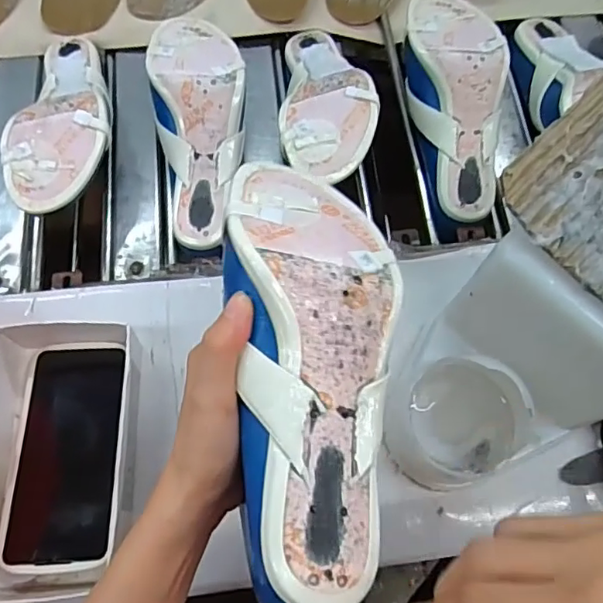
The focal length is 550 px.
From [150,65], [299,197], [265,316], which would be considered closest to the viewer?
[265,316]

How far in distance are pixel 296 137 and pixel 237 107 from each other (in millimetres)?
70

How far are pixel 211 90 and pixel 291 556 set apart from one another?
1.437 feet

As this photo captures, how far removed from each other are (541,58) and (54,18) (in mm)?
561

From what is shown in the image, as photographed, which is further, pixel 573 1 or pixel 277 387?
pixel 573 1

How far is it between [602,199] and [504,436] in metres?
0.18

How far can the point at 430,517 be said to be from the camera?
0.43m

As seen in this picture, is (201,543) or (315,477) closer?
(315,477)

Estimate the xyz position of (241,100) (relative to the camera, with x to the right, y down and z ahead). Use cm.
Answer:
(-5.9, -19.5, 54.0)

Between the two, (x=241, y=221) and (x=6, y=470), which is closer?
(x=241, y=221)

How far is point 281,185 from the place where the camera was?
0.33 meters

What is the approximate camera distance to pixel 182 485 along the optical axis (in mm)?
288

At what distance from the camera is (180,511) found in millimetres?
287

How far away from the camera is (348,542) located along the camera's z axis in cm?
25.2

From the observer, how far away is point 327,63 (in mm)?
587

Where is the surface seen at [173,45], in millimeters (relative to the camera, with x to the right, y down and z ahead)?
(-129, -256, 556)

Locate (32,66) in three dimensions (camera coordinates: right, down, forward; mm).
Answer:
(-306, -267, 630)

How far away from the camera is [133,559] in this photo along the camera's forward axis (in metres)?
0.29

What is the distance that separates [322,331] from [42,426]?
0.26m

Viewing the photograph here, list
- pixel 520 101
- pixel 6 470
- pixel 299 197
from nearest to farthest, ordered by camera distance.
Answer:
1. pixel 299 197
2. pixel 6 470
3. pixel 520 101

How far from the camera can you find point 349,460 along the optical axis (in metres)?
0.27

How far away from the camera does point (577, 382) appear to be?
37.6 cm

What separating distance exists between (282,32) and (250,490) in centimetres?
55.7
